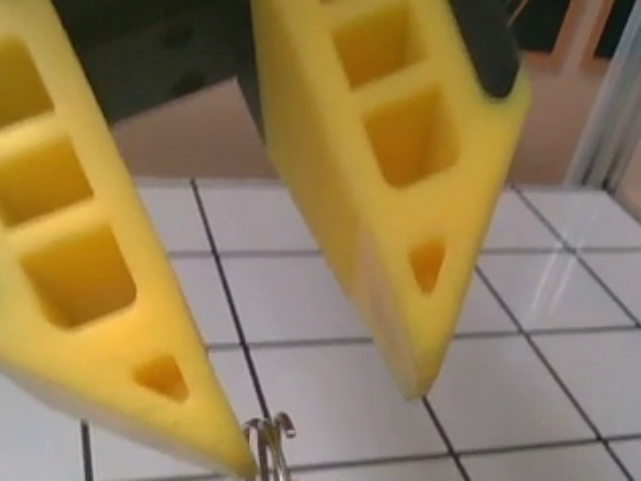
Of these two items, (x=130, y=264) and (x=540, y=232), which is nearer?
(x=130, y=264)

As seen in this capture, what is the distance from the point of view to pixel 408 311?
95mm

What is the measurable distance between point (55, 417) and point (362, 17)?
0.370 m

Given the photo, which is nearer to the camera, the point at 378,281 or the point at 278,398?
the point at 378,281

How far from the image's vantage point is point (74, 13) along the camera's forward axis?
12.6 centimetres

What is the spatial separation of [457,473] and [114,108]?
13.65 inches

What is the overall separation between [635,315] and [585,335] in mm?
62

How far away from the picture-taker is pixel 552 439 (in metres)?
0.477

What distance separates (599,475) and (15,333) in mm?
435

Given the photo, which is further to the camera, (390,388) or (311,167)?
(390,388)

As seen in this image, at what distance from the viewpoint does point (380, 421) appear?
1.516 ft

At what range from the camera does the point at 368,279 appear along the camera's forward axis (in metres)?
0.105

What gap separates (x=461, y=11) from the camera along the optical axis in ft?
0.328

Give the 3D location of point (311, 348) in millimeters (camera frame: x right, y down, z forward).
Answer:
(-6, 68, 505)

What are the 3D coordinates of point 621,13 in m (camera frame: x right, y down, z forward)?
(0.277, -0.209, 0.759)

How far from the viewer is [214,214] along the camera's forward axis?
61.9cm

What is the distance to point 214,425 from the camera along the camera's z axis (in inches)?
3.55

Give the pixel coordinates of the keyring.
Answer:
[276,467]
